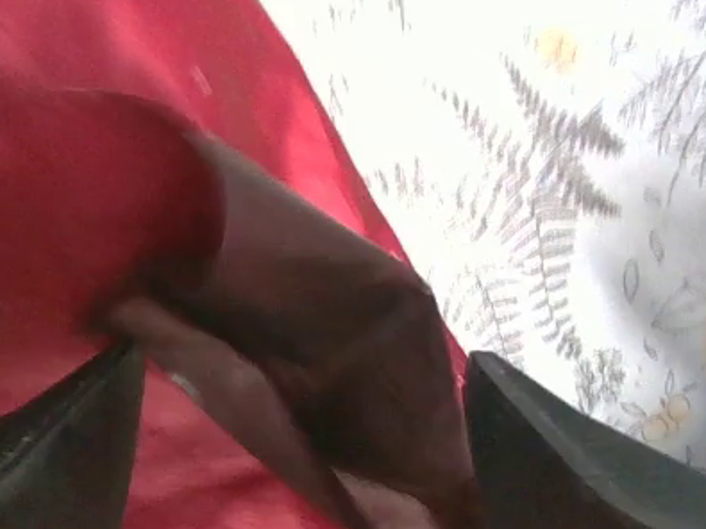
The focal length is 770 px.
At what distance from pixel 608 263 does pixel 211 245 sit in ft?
0.400

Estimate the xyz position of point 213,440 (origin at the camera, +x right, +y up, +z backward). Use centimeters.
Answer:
(-3.7, -4.7, -20.2)

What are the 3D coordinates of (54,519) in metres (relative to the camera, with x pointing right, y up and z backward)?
(-0.038, -0.032, -0.095)

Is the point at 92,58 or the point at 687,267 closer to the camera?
the point at 92,58

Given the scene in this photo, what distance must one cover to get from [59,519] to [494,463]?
66 mm

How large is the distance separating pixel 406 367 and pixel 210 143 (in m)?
0.077

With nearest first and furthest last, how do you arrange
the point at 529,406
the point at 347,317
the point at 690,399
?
the point at 529,406, the point at 347,317, the point at 690,399

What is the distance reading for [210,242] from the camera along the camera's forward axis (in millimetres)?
182

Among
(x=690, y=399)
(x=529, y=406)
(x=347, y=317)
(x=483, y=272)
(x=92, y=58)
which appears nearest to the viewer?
(x=529, y=406)

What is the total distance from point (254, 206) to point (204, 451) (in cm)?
6.8

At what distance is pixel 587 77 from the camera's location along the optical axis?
0.737 ft

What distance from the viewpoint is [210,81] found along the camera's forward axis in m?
0.186

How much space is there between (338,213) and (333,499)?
3.03 inches

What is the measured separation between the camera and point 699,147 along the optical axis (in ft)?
0.780

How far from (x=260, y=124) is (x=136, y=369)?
7.9 cm

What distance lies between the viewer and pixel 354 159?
0.209 m

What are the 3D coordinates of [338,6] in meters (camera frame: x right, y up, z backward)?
(-0.004, 0.068, -0.203)

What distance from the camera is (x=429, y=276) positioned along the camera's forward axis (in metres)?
0.219

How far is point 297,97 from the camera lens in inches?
7.94

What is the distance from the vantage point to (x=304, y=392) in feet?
0.662

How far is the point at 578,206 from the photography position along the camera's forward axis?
9.01 inches

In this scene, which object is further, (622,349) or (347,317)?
(622,349)

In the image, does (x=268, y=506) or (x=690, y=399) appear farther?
(x=690, y=399)
